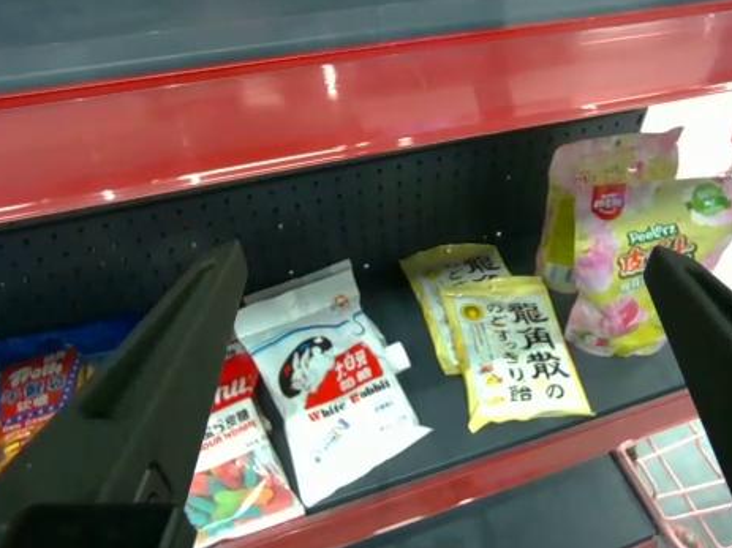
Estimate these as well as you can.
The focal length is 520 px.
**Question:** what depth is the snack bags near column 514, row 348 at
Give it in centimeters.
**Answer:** around 56.9 centimeters

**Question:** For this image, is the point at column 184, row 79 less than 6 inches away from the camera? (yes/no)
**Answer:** no

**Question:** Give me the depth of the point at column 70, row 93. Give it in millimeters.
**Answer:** around 183 millimeters

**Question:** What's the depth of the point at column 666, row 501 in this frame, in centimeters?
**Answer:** around 83.6 centimeters

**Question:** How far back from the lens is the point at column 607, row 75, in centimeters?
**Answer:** around 21.9 centimeters

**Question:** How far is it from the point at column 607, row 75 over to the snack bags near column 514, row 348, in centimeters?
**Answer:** around 39.5 centimeters

